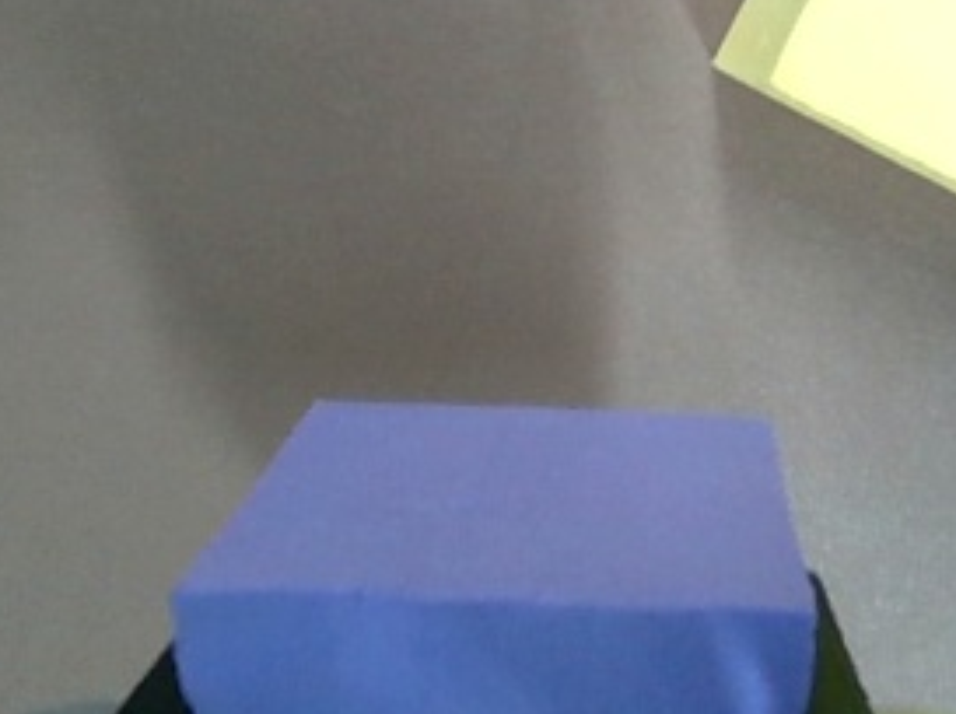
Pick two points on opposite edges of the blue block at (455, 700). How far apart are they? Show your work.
Physical size: about 5.6 cm
Opposite edges: (190, 700), (803, 700)
Size in the image = 803 - 190 = 613 px
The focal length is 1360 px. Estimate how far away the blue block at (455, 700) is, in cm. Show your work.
Depth = focal length * physical size / size in the image = 1360 * 5.6 / 613 = 12.4 cm
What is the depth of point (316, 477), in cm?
14.9
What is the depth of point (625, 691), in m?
0.12
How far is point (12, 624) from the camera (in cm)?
24.2
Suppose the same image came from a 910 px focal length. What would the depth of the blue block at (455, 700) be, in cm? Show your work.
Depth = focal length * physical size / size in the image = 910 * 5.6 / 613 = 8.3 cm
